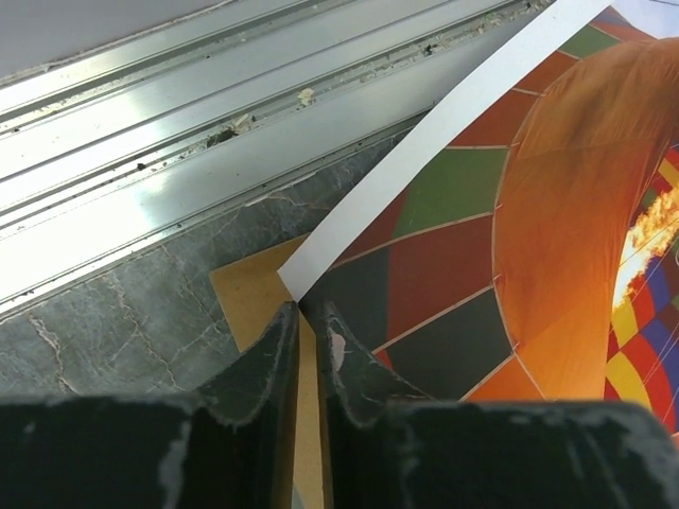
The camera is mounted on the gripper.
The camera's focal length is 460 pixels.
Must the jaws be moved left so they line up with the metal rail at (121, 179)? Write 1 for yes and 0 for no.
1
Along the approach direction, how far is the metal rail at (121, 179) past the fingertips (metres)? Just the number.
0.051
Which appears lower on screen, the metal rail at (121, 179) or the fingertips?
the fingertips
